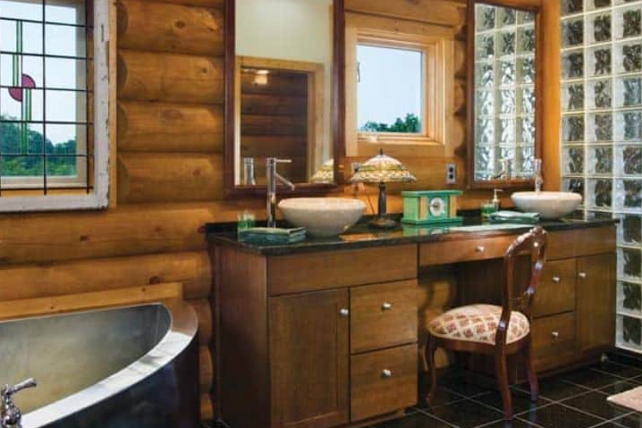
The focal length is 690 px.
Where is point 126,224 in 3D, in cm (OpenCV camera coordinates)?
(-81, 4, 294)

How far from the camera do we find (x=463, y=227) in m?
3.38

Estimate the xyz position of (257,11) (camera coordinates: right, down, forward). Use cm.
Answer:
(-29, -95, 318)

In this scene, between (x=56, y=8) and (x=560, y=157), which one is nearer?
(x=56, y=8)

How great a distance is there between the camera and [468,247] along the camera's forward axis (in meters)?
3.28

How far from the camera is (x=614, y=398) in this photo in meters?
3.32

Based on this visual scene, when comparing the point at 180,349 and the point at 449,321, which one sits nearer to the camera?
the point at 180,349

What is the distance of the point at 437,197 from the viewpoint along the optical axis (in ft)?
11.5

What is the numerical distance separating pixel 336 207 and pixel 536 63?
6.62ft

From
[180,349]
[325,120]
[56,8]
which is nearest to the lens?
[180,349]

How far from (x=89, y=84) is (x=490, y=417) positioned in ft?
7.47

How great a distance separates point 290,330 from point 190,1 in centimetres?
150

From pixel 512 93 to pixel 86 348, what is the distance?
9.20 feet

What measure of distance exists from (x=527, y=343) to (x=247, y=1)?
2.08m

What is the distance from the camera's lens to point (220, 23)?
3097 mm

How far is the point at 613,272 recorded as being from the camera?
3.86m

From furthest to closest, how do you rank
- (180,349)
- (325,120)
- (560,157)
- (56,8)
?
(560,157)
(325,120)
(56,8)
(180,349)

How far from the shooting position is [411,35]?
3703mm

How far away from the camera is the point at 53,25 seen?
281 centimetres

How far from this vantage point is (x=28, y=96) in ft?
9.16

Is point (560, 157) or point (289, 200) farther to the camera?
point (560, 157)

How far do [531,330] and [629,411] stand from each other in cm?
56

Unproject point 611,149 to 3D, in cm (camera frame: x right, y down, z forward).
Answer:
(169, -37, 388)
